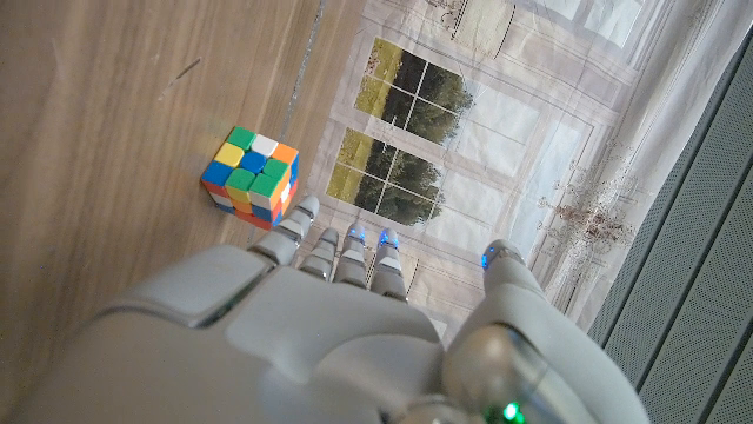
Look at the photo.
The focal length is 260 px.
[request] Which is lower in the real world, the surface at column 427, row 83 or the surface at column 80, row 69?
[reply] The surface at column 80, row 69.
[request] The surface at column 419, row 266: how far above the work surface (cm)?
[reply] 32.3 centimetres.
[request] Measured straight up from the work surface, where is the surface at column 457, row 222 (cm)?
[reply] 37.2 centimetres.
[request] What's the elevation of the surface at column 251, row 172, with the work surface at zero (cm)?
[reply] 3.1 centimetres.
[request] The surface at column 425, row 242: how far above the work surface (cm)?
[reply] 31.5 centimetres.
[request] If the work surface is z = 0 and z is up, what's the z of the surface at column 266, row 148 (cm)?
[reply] 3.1 centimetres.
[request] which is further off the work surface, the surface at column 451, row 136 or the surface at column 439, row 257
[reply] The surface at column 439, row 257.
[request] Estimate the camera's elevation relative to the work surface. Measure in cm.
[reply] 11.7 centimetres.
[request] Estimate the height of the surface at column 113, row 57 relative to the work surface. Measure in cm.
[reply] 0.0 centimetres.
